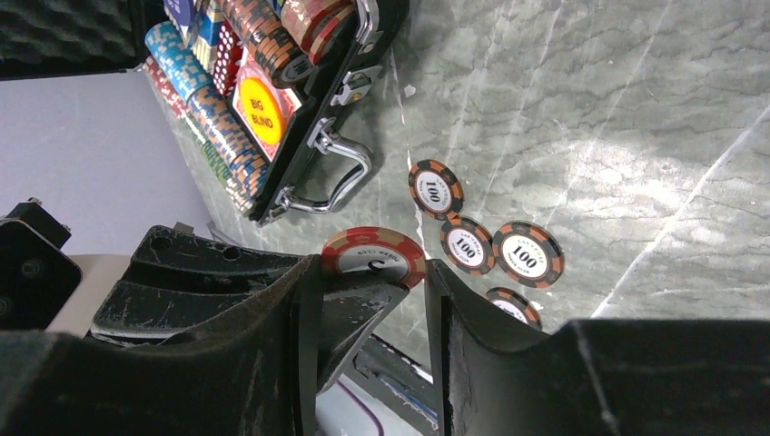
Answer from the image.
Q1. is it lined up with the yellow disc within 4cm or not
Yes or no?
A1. no

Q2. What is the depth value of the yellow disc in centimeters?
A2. 27.3cm

